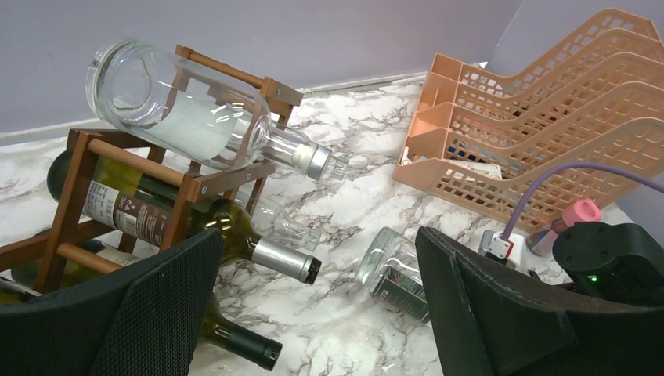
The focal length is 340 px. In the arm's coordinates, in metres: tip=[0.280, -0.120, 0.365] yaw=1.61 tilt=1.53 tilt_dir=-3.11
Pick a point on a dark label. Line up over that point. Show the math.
Dark label: at (399, 290)
Going straight down, the gripper lands at: (279, 375)
Gap right in the image ≈ 0.138 m
Gap up in the image ≈ 0.086 m
Image right, in the arm's axes = (cos(yaw), sin(yaw)) = (cos(1.61), sin(1.61)) = (-0.039, 0.999)
Image up, in the arm's axes = (-sin(yaw), cos(yaw)) = (-0.999, -0.039)
Move = gap right × image right + gap up × image up = 0.138 × (-0.039, 0.999) + 0.086 × (-0.999, -0.039) = (-0.091, 0.135) m
Goal = tip + move = (0.280, -0.120) + (-0.091, 0.135) = (0.189, 0.015) m
Length of the move = √((-0.091)² + 0.135²) = 0.163 m
Lined up before the move (within 0.02 m)? 0.163 ≥ 0.02, so no
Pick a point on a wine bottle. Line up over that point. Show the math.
Wine bottle: at (206, 127)
Going straight down, the gripper lands at: (279, 375)
Gap right in the image ≈ -0.098 m
Gap up in the image ≈ 0.174 m
Image right, in the arm's axes = (cos(yaw), sin(yaw)) = (cos(1.61), sin(1.61)) = (-0.039, 0.999)
Image up, in the arm's axes = (-sin(yaw), cos(yaw)) = (-0.999, -0.039)
Move = gap right × image right + gap up × image up = -0.098 × (-0.039, 0.999) + 0.174 × (-0.999, -0.039) = (-0.170, -0.105) m
Goal = tip + move = (0.280, -0.120) + (-0.170, -0.105) = (0.110, -0.225) m
Length of the move = √((-0.170)² + (-0.105)²) = 0.200 m
Lined up before the move (within 0.02 m)? 0.200 ≥ 0.02, so no
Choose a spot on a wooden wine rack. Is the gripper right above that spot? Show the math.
Wooden wine rack: at (93, 142)
Going straight down, the gripper lands at: (279, 375)
Gap right in the image ≈ -0.191 m
Gap up in the image ≈ 0.146 m
Image right, in the arm's axes = (cos(yaw), sin(yaw)) = (cos(1.61), sin(1.61)) = (-0.039, 0.999)
Image up, in the arm's axes = (-sin(yaw), cos(yaw)) = (-0.999, -0.039)
Move = gap right × image right + gap up × image up = -0.191 × (-0.039, 0.999) + 0.146 × (-0.999, -0.039) = (-0.138, -0.197) m
Goal = tip + move = (0.280, -0.120) + (-0.138, -0.197) = (0.142, -0.317) m
Length of the move = √((-0.138)² + (-0.197)²) = 0.241 m
Lined up (within 0.02 m)? 0.241 ≥ 0.02, so no
